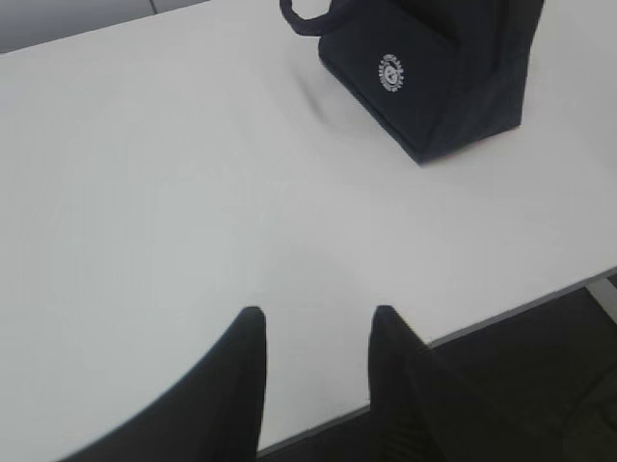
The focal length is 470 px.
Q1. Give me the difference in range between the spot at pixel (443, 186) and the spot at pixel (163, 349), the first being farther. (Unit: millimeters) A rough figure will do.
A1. 79 millimeters

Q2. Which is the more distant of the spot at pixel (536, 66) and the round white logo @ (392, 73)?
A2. The spot at pixel (536, 66)

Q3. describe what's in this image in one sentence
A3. A wrist-camera view of a white tabletop with a black bag-like item bearing a round white logo near the top right, and two dark gripper fingers at the bottom.

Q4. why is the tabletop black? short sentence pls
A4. The tabletop is actually white, not black.

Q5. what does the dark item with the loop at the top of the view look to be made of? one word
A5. Fabric

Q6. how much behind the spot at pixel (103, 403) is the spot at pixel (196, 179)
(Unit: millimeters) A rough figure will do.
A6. 128 millimeters

